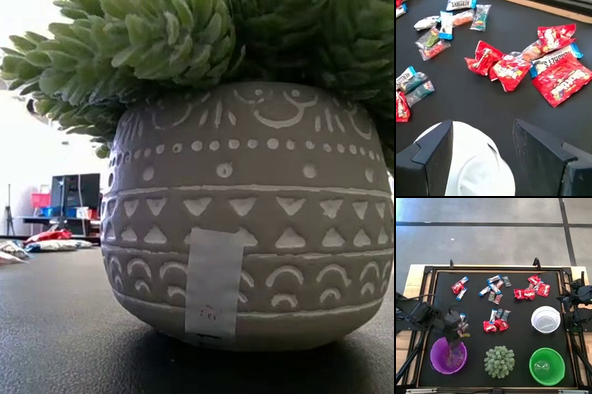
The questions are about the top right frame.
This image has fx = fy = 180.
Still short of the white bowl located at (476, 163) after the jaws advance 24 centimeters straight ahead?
No.
